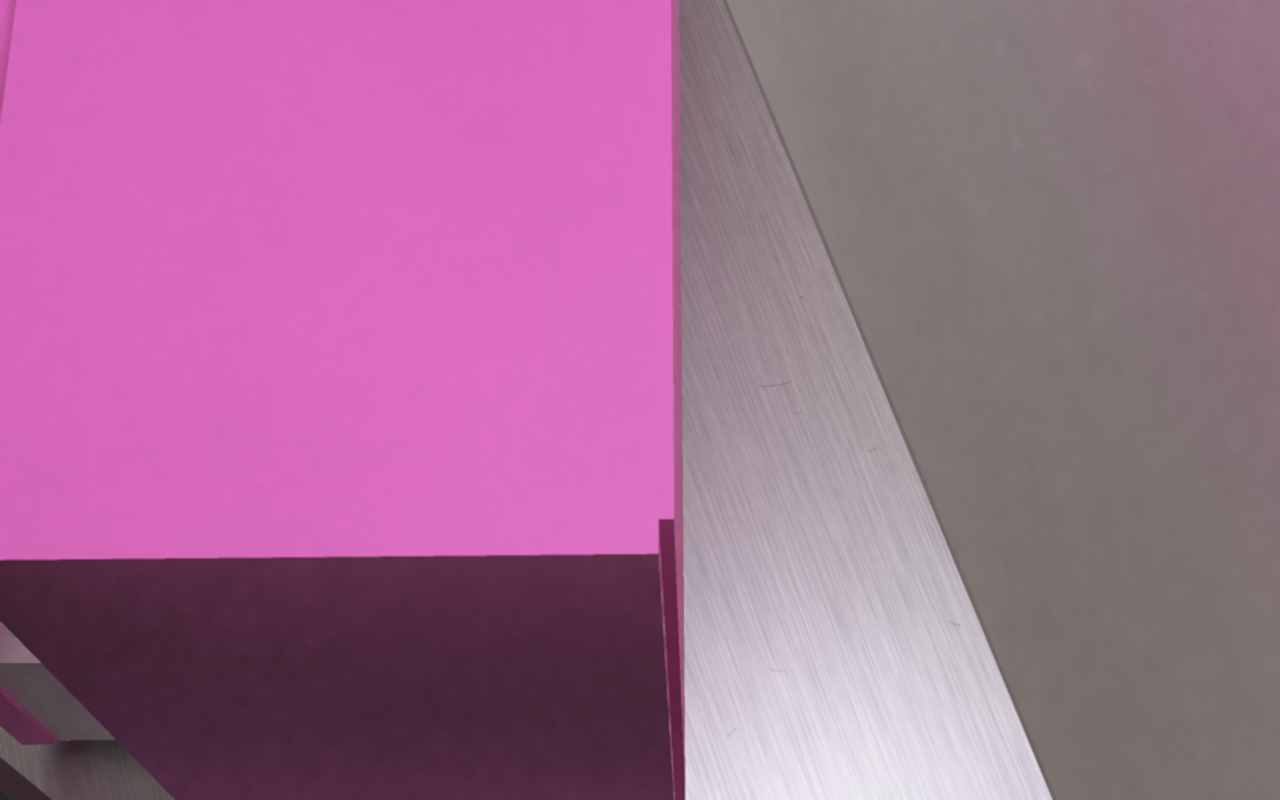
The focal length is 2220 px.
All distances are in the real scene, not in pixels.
Please give distance of the point at x=339, y=438 from the point at x=11, y=729.
28.3 cm or so.

Which is the more faraway one, the point at x=159, y=79 or the point at x=1207, y=419?
That's the point at x=1207, y=419.

How far does the camera sit from the point at x=339, y=438?
Its depth is about 50.8 cm.

